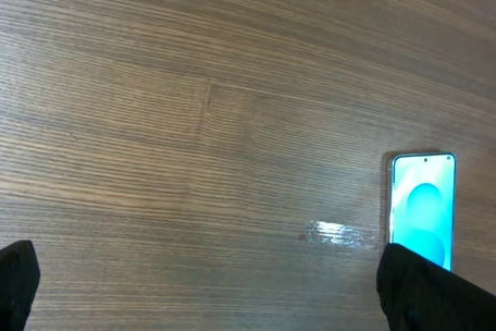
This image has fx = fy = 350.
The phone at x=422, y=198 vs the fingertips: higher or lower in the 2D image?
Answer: The phone at x=422, y=198 is higher in the 2D image.
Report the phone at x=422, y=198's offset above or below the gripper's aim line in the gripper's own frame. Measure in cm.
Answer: The gripper should go 11.3 cm down.
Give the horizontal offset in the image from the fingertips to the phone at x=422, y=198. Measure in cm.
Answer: About 18.4 cm right, I think.
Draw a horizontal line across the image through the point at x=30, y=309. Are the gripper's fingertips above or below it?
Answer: In the image, the gripper's fingertips are above the point at x=30, y=309.
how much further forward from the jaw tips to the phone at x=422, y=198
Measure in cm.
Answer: The phone at x=422, y=198 is 18.3 cm ahead.
